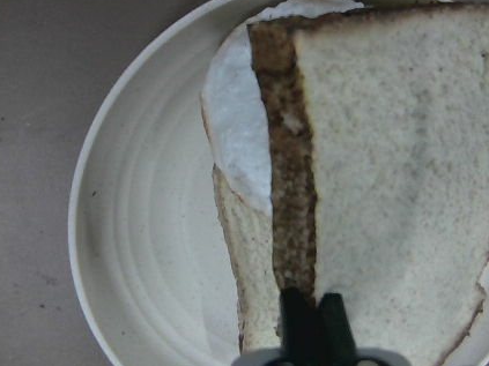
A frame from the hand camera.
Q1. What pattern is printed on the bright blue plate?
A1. The plate is not bright blue but a plain whitish colour, with no printed pattern visible.

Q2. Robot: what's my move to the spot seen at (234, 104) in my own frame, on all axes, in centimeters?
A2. left by 2.5, then up by 6.4, then forward by 4.3

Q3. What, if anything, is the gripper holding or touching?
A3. Possibly the sandwich; contact is unclear.

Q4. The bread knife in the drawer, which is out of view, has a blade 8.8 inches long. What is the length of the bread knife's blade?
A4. 8.8 inches

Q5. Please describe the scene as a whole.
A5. A sandwich made with pale sliced bread and a white filling rests on a round, whitish plate. The plate sits on a plain greyish surface. Dark gripper fingers extend into view from the bottom edge, over the sandwich.

